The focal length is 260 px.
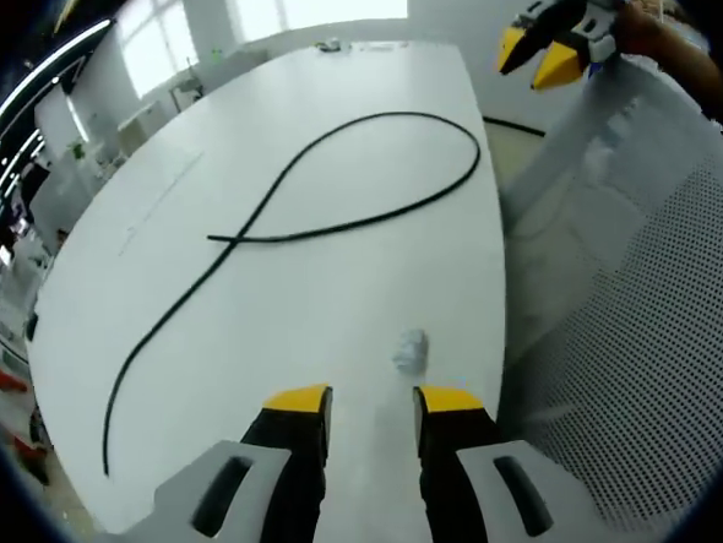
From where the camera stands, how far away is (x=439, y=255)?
245 mm

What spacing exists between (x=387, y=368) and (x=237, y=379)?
0.434 ft

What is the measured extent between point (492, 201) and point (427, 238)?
0.354ft

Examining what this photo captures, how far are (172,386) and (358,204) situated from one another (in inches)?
11.45

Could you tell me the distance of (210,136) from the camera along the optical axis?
499 millimetres

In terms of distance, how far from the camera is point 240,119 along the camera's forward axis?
524 millimetres

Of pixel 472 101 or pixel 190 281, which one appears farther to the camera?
pixel 472 101

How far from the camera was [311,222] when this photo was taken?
285 mm

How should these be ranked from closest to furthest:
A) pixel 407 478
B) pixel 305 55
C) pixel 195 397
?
pixel 407 478 → pixel 195 397 → pixel 305 55

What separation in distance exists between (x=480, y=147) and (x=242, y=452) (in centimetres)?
44.7

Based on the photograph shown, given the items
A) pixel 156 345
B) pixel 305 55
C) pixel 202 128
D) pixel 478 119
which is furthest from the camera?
pixel 305 55

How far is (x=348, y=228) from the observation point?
0.894 feet

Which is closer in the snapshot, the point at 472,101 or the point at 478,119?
the point at 478,119

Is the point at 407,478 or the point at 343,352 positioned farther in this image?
the point at 343,352

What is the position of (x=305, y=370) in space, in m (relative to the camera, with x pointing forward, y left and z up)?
(0.198, 0.046, -0.081)

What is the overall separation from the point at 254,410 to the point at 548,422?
0.238m

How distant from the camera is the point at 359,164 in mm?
339

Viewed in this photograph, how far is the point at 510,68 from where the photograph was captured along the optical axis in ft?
0.463

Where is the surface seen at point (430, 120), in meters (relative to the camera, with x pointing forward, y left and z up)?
(0.409, -0.126, 0.279)

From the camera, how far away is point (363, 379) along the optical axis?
190 millimetres

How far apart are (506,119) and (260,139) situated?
2.268 meters

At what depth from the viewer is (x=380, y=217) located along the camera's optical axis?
27.4cm

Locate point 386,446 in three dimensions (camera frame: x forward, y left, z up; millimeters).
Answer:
(159, -17, -130)
